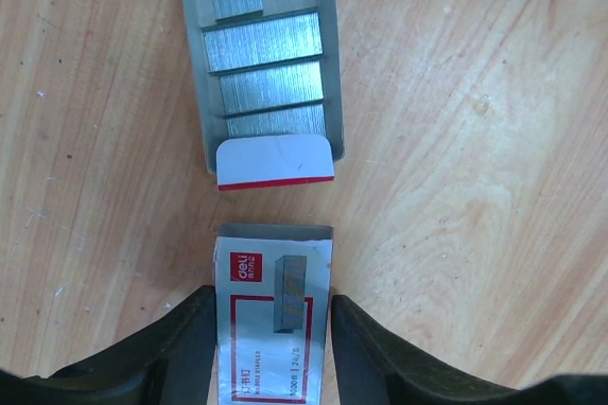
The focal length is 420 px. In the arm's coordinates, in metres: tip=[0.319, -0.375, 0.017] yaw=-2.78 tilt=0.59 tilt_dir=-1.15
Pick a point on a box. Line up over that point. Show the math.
Box: at (272, 267)
Where the gripper would land: (272, 299)
Offset right in the picture: about 0.000 m
Offset up in the picture: about 0.016 m
Picture right, in the arm's axes = (cos(yaw), sin(yaw)) = (cos(-2.78), sin(-2.78)) = (-0.935, -0.354)
Picture up, in the arm's axes = (-sin(yaw), cos(yaw)) = (0.354, -0.935)
Move = offset right * picture right + offset up * picture up = 0.000 * (-0.935, -0.354) + 0.016 * (0.354, -0.935) = (0.006, -0.015) m
Goal = tip + move = (0.319, -0.375) + (0.006, -0.015) = (0.325, -0.390) m
Length of the move = sqrt(0.006^2 + (-0.015)^2) = 0.016 m
Lined up before moving (within 0.02 m)? 0.016 < 0.02, so yes
